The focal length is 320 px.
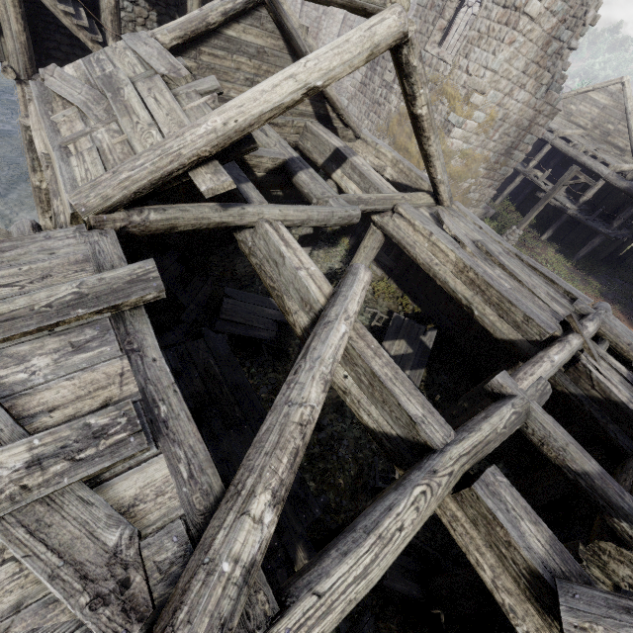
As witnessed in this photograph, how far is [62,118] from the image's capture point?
5.35 metres

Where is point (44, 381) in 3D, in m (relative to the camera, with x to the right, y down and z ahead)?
(-2.30, 0.55, 2.67)

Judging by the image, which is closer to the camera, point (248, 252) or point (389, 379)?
point (389, 379)

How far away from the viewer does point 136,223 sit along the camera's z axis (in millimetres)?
4262

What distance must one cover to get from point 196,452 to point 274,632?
1285mm

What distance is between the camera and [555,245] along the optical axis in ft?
70.2

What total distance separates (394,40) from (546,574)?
6.57m

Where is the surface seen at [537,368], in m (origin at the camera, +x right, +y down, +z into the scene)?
(3.41, 0.80, 4.88)

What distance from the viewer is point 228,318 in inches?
358

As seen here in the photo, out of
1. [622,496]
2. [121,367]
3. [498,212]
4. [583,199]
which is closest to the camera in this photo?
[121,367]

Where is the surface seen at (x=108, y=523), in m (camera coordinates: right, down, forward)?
(-1.40, 1.40, 2.13)

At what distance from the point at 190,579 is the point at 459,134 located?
665 inches

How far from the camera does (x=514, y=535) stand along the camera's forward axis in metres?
3.02

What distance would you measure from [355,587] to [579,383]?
565 centimetres

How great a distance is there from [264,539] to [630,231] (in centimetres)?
2744

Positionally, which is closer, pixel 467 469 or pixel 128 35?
pixel 467 469

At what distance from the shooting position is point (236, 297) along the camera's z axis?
9508 mm

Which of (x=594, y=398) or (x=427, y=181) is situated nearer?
(x=594, y=398)

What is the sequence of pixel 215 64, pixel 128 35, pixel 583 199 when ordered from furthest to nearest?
pixel 583 199
pixel 215 64
pixel 128 35

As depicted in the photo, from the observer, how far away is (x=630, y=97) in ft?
63.7

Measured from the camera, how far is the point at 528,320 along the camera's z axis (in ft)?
19.9

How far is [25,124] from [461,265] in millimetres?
9509

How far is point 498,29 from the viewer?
38.8ft
